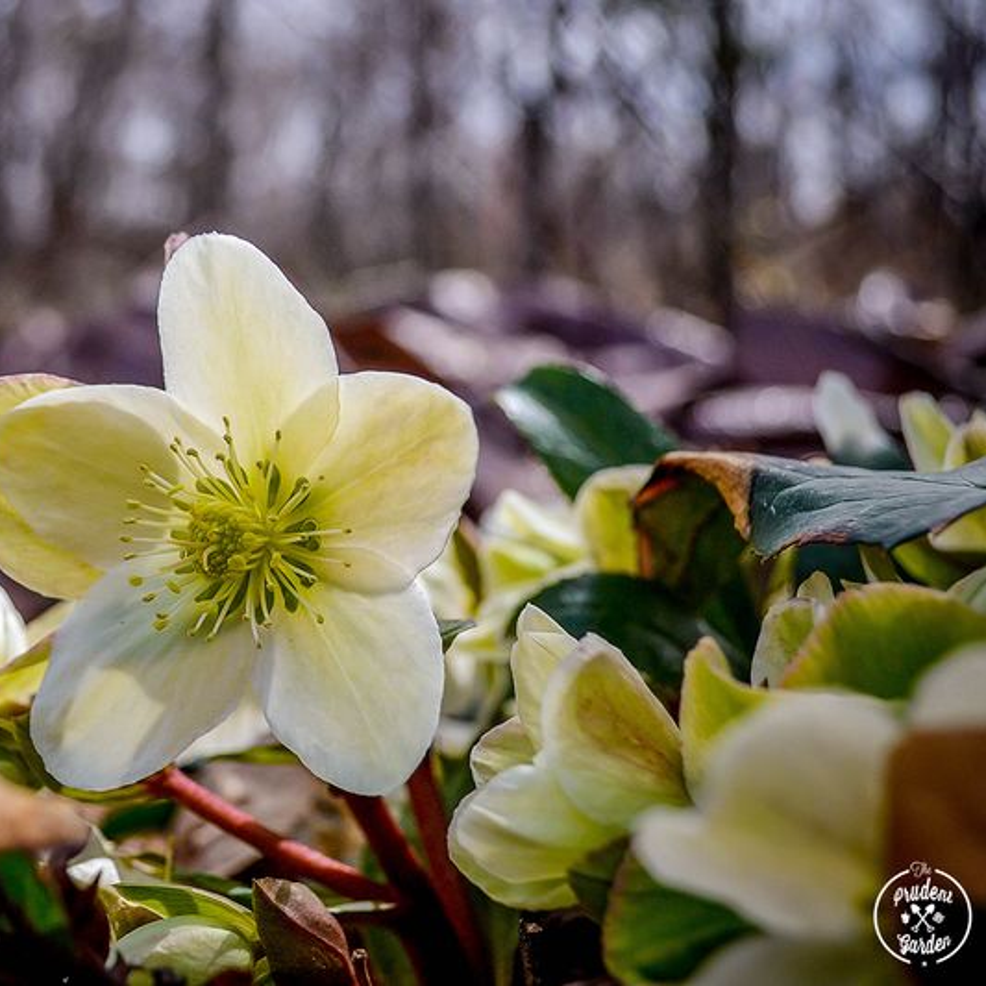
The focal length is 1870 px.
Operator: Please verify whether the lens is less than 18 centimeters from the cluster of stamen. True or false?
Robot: False
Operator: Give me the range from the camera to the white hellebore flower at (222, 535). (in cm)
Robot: Approximately 25.4 centimeters
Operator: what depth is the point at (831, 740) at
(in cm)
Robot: Approximately 17.1 centimeters
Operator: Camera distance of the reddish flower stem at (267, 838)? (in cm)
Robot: Approximately 25.7 centimeters
